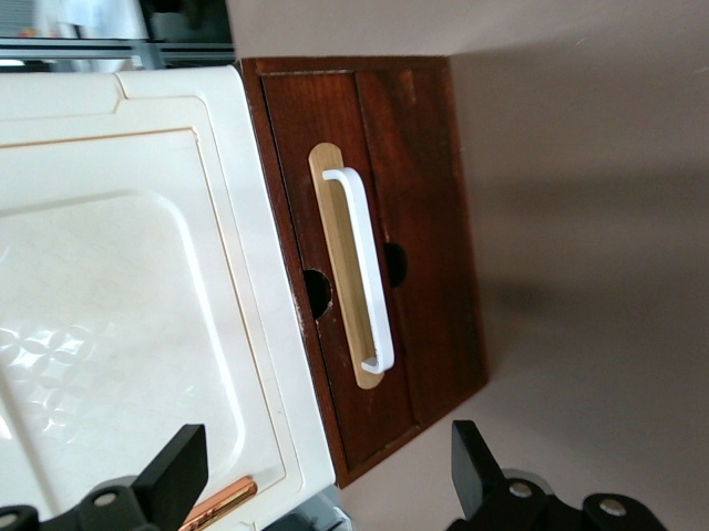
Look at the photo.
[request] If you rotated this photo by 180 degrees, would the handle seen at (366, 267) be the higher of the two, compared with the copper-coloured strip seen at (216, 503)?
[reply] no
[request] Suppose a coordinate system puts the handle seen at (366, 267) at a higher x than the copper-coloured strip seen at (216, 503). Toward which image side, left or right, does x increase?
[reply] right
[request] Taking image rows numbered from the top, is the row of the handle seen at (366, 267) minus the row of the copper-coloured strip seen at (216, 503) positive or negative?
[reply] negative
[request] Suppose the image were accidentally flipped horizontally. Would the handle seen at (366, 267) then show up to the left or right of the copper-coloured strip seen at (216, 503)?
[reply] left
